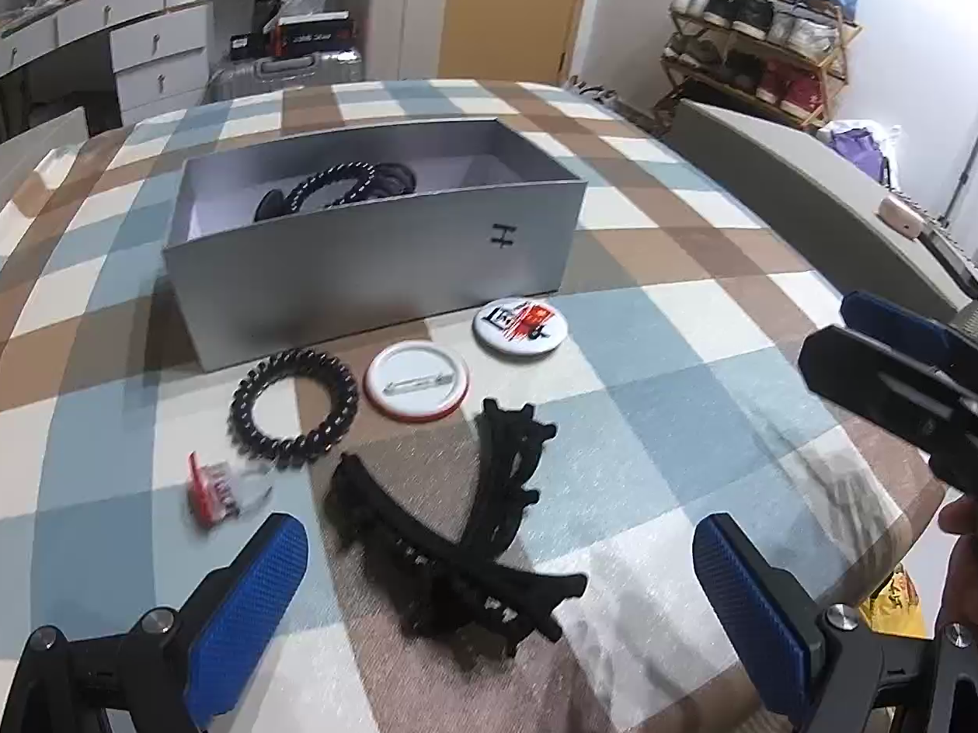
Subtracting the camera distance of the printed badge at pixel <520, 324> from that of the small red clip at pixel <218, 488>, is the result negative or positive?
Negative.
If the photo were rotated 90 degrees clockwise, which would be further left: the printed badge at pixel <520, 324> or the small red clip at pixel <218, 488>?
The small red clip.
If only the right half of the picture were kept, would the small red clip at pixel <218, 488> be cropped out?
Yes.
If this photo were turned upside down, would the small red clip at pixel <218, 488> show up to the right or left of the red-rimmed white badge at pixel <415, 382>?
Right.
